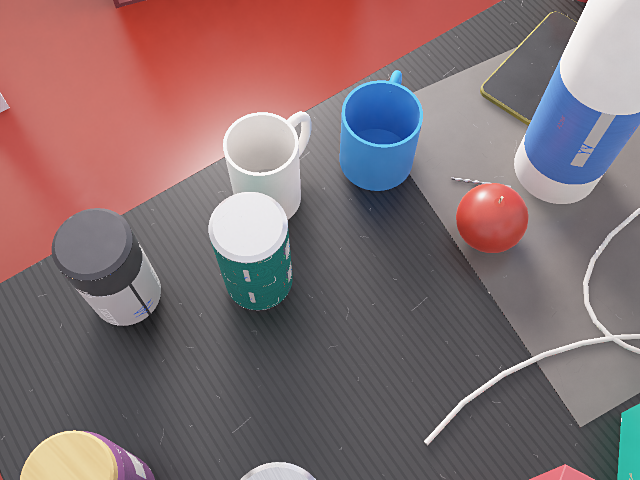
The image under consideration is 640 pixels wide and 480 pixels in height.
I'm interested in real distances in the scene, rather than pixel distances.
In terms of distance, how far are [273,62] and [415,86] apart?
1.079m

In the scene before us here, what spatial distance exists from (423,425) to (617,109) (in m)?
0.318

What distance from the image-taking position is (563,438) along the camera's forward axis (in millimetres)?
613

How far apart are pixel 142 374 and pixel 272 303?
0.137 meters

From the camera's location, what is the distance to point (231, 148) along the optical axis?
654mm

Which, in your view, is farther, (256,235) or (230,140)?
(230,140)

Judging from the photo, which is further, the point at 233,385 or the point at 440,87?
the point at 440,87

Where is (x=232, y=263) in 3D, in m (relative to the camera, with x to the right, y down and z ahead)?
(-0.072, 0.019, 0.565)

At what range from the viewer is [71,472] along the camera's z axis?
0.473 meters

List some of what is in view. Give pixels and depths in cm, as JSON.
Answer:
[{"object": "phone", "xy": [529, 68], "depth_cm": 78.0}]

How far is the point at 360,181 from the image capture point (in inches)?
28.02

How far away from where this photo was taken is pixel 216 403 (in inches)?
24.66

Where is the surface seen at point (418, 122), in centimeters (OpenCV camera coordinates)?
(9.6, -11.5, 67.1)

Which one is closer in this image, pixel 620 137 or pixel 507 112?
pixel 620 137

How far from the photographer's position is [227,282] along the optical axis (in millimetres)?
625

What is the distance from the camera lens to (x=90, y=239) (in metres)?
0.563

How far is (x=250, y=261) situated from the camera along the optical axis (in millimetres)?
558

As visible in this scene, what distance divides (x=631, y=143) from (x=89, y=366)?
60.5 cm
